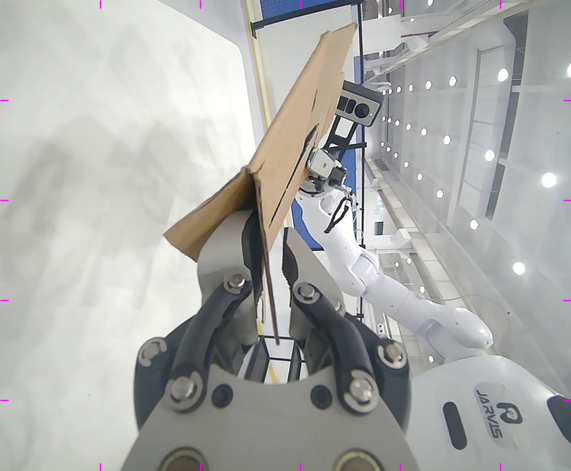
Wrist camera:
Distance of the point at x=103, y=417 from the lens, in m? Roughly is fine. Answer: approximately 0.2 m
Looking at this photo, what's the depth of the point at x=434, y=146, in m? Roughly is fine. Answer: approximately 5.3 m
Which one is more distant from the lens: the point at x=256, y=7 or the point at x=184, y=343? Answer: the point at x=256, y=7
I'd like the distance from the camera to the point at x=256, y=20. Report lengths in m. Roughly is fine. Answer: approximately 2.4 m
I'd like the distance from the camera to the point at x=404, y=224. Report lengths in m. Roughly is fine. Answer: approximately 6.0 m
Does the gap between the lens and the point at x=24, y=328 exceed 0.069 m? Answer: yes
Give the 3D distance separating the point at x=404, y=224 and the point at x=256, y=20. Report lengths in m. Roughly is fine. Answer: approximately 5.3 m
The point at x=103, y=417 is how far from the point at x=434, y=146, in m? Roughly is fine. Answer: approximately 6.6 m
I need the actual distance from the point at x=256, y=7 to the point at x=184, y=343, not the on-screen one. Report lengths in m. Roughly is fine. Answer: approximately 3.4 m
